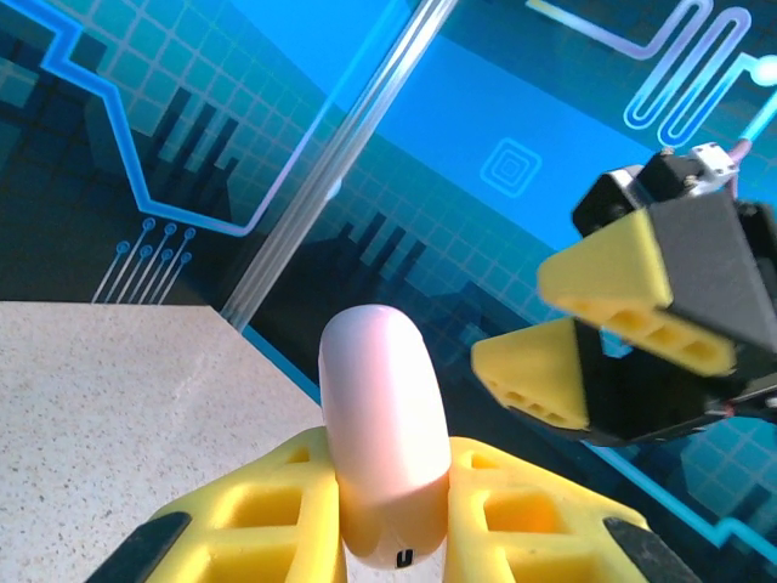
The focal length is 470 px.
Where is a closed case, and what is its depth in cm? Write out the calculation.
Pixel: (379, 425)
Endpoints: (329, 445), (447, 426)
Size in pixels = √((447 - 329)² + (445 - 426)²) = 120 px
True size ≈ 2.0 cm
Depth = focal length · true size / size in pixels = 470 · 2.0 / 120 = 7.8 cm
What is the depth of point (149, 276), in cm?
65.9
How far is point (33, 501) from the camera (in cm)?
33.9
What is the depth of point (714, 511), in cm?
62.1
